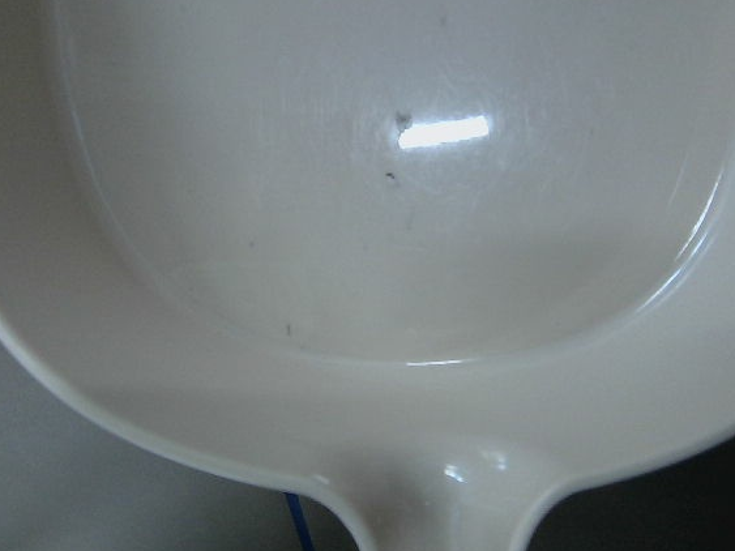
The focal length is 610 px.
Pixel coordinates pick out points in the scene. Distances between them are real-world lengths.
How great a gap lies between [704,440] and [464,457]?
0.059 meters

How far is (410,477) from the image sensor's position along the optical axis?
15.7 centimetres

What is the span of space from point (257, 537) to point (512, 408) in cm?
44.3

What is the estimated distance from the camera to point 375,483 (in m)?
0.155

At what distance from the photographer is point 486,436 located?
166 mm

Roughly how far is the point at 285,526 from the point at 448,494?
1.397ft

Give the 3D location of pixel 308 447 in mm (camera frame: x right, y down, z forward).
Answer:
(-15, 45, 160)

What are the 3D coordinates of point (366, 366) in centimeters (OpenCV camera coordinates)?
(0.0, 2.6, 17.1)

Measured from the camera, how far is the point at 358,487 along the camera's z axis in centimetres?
15.3

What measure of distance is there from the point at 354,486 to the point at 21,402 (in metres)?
0.429

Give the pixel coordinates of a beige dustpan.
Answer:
(396, 187)

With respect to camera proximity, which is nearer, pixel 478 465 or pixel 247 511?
pixel 478 465

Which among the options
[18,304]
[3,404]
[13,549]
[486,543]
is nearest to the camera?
[486,543]

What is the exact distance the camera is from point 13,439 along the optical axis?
0.504 metres

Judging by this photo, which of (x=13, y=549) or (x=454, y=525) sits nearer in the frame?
(x=454, y=525)

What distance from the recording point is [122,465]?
0.511 m

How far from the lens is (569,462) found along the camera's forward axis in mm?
153

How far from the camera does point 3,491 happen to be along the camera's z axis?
20.87 inches
